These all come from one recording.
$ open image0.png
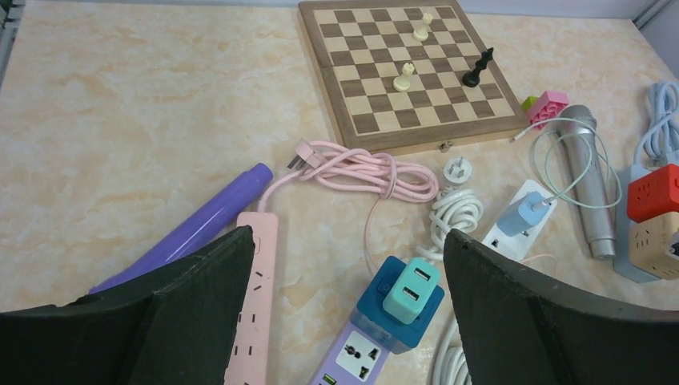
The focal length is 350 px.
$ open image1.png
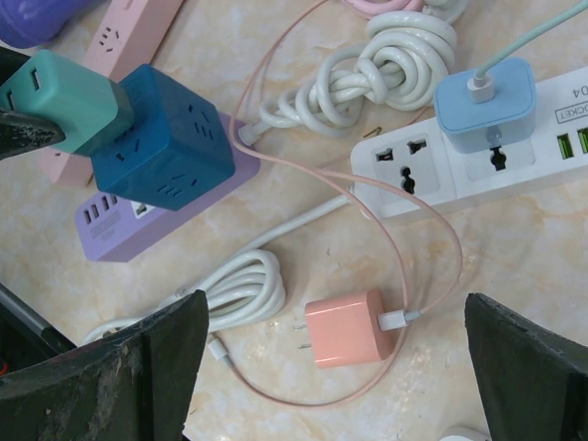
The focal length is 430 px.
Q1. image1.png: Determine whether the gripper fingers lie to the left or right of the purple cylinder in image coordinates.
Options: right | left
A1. right

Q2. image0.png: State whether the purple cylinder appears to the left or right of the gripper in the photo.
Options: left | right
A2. left

